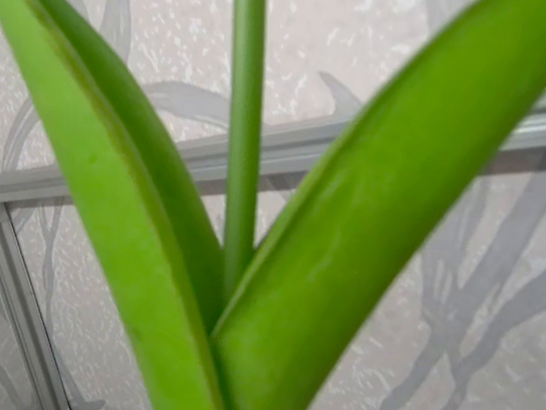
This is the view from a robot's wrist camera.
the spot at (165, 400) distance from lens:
7.5 cm
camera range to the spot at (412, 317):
39.7 cm
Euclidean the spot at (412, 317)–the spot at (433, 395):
5.9 cm
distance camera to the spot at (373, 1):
34.2 cm
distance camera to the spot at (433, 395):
40.8 cm
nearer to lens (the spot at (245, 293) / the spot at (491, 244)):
the spot at (245, 293)
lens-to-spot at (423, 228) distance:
7.7 cm
